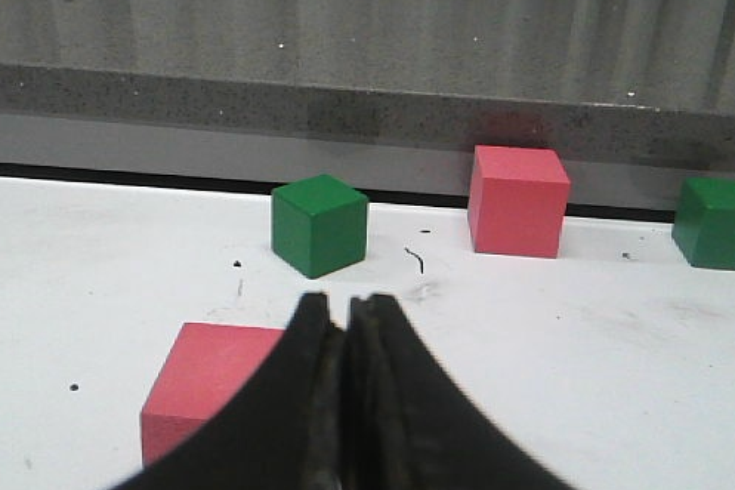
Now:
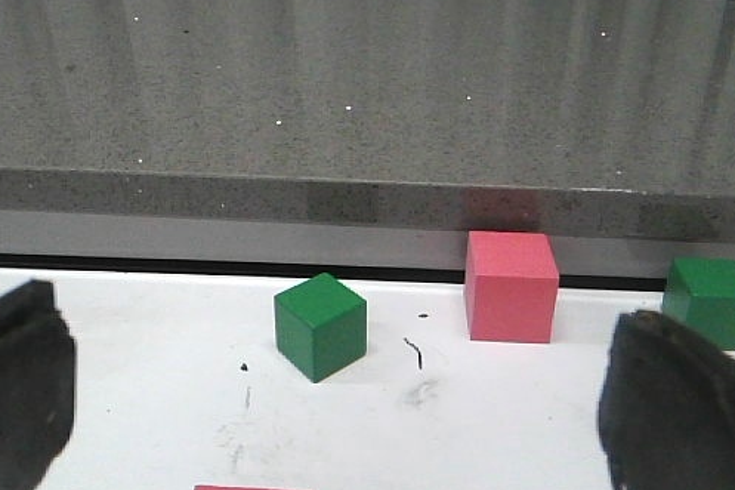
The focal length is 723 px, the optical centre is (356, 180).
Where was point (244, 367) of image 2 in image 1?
[237, 264]
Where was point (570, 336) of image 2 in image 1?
[577, 253]
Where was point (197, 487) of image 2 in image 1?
[186, 325]
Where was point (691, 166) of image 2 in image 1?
[704, 94]
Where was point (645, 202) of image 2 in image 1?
[658, 119]
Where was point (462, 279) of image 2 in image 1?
[465, 201]
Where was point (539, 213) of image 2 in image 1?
[548, 130]
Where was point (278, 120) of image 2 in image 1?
[281, 44]
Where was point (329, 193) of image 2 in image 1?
[331, 102]
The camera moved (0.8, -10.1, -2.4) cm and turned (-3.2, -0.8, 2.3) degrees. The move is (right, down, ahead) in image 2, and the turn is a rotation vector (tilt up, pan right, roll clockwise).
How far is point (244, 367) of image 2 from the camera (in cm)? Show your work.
Match in image 1: (237, 264)
Lens distortion: small
Corrected for the turn = (237, 264) rotated by (3.2, 0.8, -2.3) degrees = (251, 228)
Parallax in y = 228 − 367 = -139 px
Pixels from centre = 228 − 180 = 48 px
Depth = (focal length × move down − pixels from centre × move ahead) / parallax = (723 × (-10.1) − 48 × (-2.4)) / (-139) = (-7302.3 − (-115.2)) / (-139) = -7187.1 / (-139) = 51.7 cm
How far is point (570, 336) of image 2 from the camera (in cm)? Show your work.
Match in image 1: (577, 253)
Lens distortion: small
Corrected for the turn = (577, 253) rotated by (3.2, 0.8, -2.3) degrees = (589, 204)
Parallax in y = 204 − 336 = -132 px
Pixels from centre = 204 − 180 = 24 px
Depth = (focal length × move down − pixels from centre × move ahead) / parallax = (723 × (-10.1) − 24 × (-2.4)) / (-132) = (-7302.3 − (-57.6)) / (-132) = -7244.7 / (-132) = 54.9 cm
